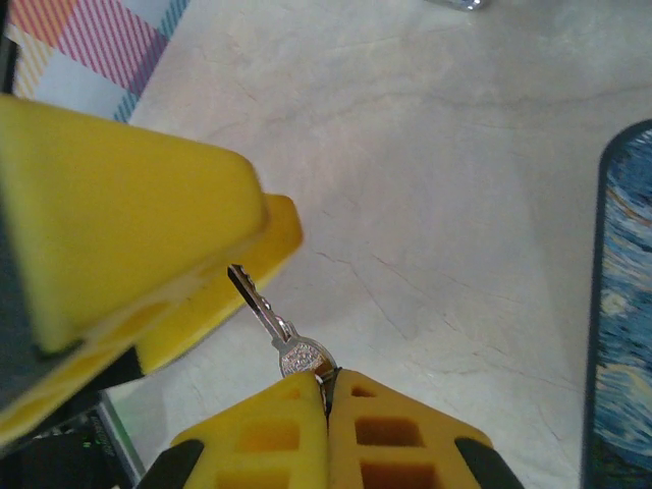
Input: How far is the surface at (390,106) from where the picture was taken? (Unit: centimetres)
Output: 26.8 cm
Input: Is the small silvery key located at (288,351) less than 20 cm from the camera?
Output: yes
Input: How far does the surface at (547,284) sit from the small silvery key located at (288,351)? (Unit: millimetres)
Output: 152 mm
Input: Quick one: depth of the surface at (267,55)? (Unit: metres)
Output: 0.354 m
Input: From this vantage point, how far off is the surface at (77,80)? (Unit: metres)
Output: 0.488 m
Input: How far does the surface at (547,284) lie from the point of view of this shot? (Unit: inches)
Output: 7.6 in
